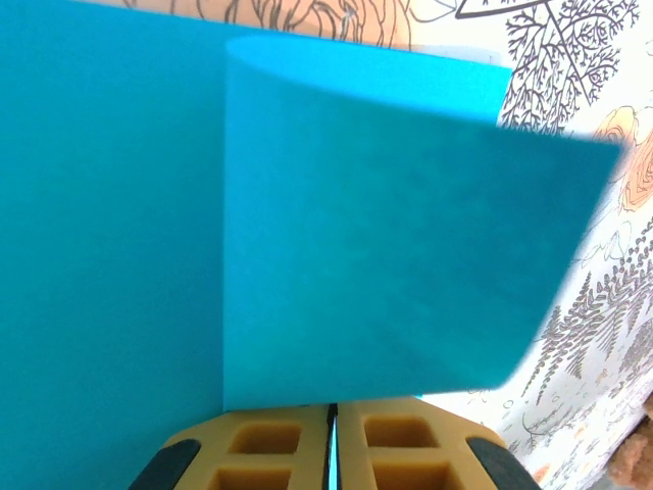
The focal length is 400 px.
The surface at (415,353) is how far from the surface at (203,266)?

3.7 cm

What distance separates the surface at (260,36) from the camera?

5.1 cm

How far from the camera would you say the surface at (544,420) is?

21.3 cm

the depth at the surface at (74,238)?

5.0 cm

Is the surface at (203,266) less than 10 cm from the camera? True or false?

true

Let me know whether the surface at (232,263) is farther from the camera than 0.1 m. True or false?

false

